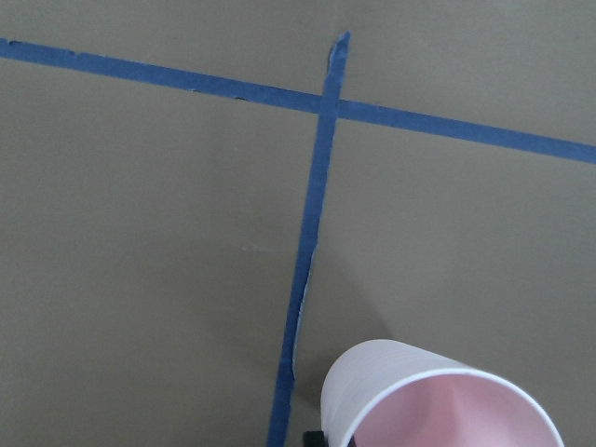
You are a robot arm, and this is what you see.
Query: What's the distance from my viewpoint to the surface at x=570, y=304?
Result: 24.3 cm
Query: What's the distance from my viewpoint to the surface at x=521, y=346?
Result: 24.0 cm
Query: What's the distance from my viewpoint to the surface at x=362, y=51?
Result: 23.6 cm
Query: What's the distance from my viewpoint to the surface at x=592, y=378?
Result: 24.3 cm
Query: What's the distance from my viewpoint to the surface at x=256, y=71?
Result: 23.2 cm
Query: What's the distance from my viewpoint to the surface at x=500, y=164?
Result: 24.1 cm
